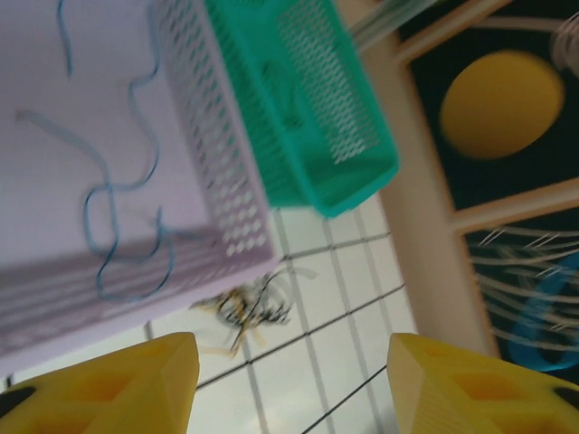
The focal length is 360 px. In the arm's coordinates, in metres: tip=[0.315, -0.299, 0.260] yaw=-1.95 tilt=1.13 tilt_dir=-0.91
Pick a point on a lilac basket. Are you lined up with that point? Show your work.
Lilac basket: at (52, 312)
Spot straight below the gripper: (33, 370)
Error right in the image ~ 0.002 m
Error up in the image ~ 0.039 m
Image right, in the arm's axes = (cos(yaw), sin(yaw)) = (cos(-1.95), sin(-1.95)) = (-0.370, -0.929)
Image up, in the arm's axes = (-sin(yaw), cos(yaw)) = (0.929, -0.370)
Move = error right * image right + error up * image up = 0.002 * (-0.370, -0.929) + 0.039 * (0.929, -0.370) = (0.035, -0.016) m
New position = tip + move = (0.315, -0.299) + (0.035, -0.016) = (0.350, -0.315) m
Length of the move = sqrt(0.035**2 + (-0.016)**2) = 0.038 m
Lined up (within 0.02 m)? 0.038 >= 0.02, so no
